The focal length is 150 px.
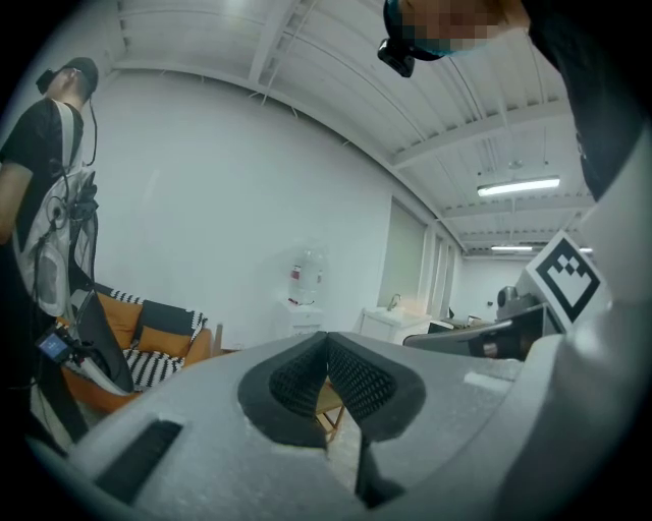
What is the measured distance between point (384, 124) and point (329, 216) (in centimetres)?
135.6

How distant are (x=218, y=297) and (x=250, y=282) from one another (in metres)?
0.277

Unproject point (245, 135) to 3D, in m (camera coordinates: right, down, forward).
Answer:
(-0.740, -1.105, 1.085)

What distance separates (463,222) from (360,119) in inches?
140.27

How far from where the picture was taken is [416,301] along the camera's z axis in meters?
2.889

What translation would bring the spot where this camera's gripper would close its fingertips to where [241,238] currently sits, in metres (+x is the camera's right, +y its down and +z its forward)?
(-0.677, -0.199, 1.016)

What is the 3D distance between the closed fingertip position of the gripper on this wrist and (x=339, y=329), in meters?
1.687

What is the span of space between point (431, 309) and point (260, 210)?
4041 millimetres

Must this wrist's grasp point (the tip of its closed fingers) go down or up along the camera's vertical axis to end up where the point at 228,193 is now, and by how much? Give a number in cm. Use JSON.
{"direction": "up", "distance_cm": 56.0}

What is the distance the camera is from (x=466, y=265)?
4.322 metres

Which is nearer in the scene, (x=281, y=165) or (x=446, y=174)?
(x=281, y=165)

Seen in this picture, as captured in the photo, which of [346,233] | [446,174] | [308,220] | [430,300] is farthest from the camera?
[430,300]

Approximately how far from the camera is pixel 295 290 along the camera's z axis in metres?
1.148

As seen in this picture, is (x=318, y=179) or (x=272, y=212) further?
(x=318, y=179)

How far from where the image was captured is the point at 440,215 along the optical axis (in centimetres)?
286.0

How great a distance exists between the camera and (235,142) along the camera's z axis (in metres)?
1.052

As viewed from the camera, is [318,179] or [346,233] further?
[346,233]

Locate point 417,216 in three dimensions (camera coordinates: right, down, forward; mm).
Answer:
(1884, -847, 2865)

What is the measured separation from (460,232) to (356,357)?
211.96 inches

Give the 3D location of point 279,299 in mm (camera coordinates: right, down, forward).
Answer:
(-407, 374, 1282)

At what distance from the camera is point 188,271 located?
35.91 inches

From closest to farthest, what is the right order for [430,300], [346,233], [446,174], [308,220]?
[308,220] < [346,233] < [446,174] < [430,300]

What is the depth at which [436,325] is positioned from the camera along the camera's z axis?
2.006 metres

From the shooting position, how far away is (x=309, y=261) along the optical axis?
1.162m

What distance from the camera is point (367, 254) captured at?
183.4 cm

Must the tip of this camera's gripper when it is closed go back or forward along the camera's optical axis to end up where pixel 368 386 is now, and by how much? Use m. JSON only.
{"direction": "back", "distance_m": 0.043}

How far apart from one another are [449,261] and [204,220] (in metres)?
5.389
